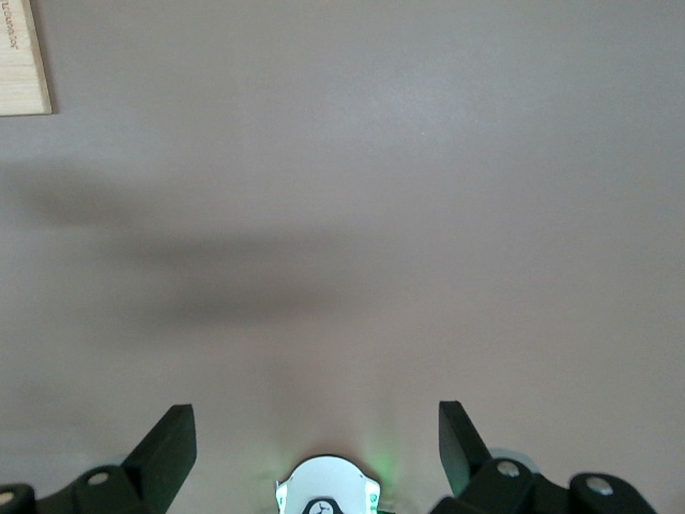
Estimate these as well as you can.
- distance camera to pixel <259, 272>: 66.4cm
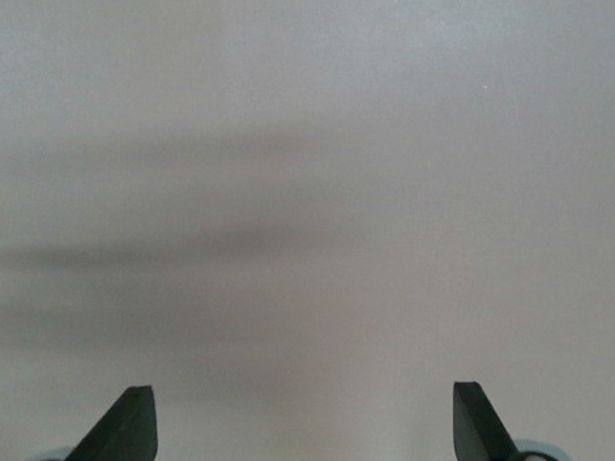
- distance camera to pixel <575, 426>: 63.1cm
